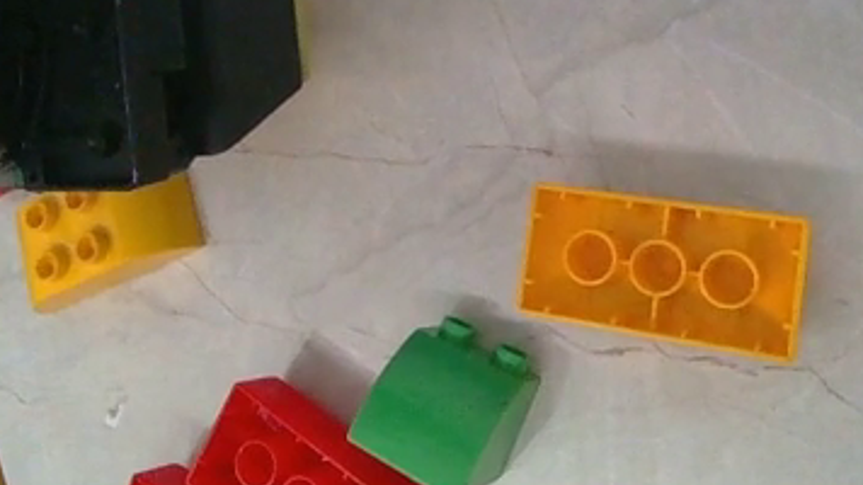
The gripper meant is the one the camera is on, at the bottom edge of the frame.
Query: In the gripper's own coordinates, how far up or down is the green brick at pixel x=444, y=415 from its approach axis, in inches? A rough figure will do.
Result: down 4
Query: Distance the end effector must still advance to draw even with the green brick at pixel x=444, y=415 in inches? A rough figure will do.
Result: 4
